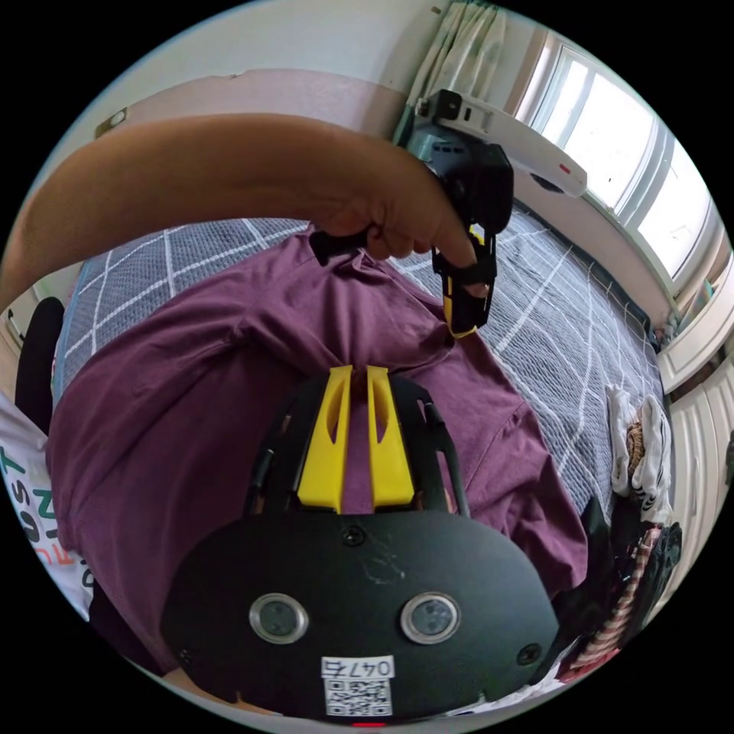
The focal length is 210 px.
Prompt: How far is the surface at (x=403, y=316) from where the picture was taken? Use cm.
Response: 26.5 centimeters.

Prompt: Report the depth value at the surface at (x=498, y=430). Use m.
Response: 0.203 meters.

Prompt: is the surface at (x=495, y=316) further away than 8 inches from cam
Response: Yes.

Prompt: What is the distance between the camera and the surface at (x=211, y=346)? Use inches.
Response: 7.7 inches.

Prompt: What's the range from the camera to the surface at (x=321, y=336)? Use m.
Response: 0.228 meters.

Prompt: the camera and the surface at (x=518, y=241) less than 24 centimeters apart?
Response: No.

